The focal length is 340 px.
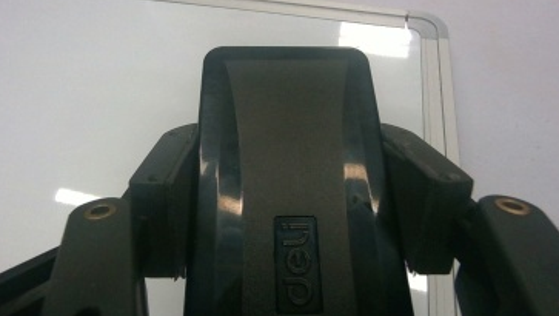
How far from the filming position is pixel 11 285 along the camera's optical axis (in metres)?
0.059

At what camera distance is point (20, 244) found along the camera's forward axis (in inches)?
5.89

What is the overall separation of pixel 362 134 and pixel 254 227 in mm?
37

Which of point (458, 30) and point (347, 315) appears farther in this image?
point (458, 30)

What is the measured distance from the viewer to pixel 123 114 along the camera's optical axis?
18.8cm

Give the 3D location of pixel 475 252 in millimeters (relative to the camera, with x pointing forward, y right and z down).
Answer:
(67, 38, 18)

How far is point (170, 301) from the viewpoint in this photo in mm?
141

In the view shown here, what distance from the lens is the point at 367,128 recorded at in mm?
89

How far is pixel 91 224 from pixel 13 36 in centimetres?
23.6

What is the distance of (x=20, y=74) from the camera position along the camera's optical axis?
0.201 m

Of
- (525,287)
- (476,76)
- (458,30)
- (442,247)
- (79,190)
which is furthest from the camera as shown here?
(458,30)

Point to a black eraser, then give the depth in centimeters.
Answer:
(290, 191), 7.9 centimeters

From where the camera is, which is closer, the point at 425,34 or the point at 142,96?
the point at 142,96

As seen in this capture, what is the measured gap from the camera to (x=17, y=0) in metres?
0.238

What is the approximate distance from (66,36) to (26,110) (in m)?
0.064

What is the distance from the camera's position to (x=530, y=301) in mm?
50

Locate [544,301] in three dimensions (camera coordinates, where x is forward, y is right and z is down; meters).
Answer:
(0.050, 0.037, 0.020)

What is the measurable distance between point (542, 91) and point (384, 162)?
19.1cm
